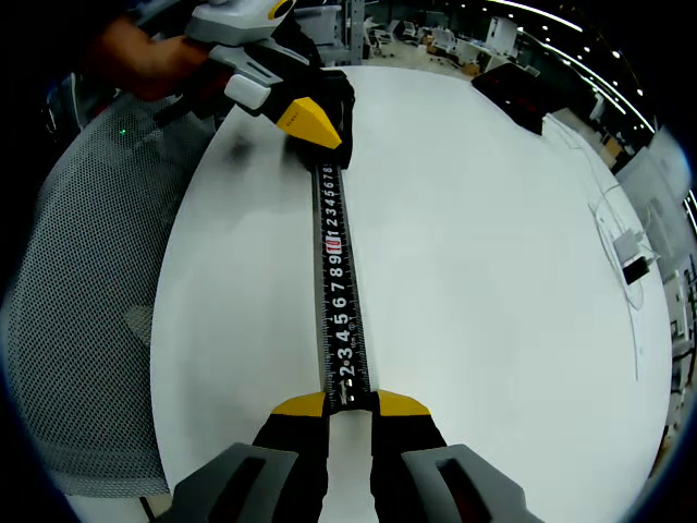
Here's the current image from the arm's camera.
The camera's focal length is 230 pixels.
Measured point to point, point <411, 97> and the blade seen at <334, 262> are 29.2 cm apart.
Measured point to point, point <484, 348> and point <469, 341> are 1.3 cm apart.
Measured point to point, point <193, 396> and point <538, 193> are 38.1 cm apart.
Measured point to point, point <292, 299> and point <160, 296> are 12.0 cm apart.
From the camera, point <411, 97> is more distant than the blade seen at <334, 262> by 11.1 cm.
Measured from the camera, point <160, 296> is 14.4 cm away.
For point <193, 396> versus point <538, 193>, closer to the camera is point <193, 396>.
